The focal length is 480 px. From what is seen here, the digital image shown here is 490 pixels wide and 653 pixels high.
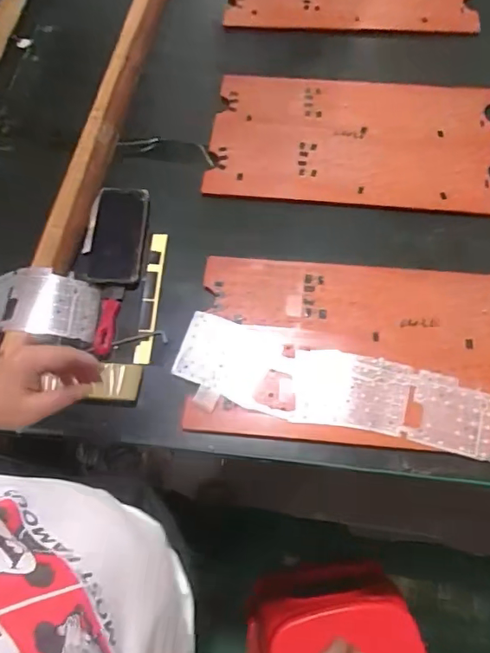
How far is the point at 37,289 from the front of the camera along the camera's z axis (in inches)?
26.71

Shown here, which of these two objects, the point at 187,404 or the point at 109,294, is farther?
the point at 109,294

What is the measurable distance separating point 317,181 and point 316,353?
29.7 cm

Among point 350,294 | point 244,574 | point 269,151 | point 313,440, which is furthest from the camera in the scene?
point 244,574

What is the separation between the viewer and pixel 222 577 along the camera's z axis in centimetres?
125.0

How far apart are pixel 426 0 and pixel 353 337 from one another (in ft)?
2.404

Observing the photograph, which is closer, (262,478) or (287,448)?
(287,448)

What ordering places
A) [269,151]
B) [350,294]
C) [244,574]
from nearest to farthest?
[350,294] < [269,151] < [244,574]

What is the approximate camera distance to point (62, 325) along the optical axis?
0.665 m

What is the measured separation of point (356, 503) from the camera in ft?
3.983

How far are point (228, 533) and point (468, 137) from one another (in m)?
1.103

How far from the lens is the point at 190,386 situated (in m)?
0.642

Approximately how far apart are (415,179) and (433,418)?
0.384 metres

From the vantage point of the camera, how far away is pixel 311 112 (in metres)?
0.838

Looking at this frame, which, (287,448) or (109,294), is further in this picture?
(109,294)

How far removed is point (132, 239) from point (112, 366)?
20.7cm

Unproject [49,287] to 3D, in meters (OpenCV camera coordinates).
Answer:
(-0.269, -0.053, 0.682)

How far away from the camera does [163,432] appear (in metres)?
0.618

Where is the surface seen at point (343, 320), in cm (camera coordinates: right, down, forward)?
(13.7, -0.8, 66.8)

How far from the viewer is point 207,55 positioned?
919 mm

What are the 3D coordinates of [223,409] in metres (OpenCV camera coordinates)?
(-0.027, 0.109, 0.623)

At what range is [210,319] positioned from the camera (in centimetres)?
67.9

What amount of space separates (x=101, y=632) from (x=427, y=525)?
1.102 metres
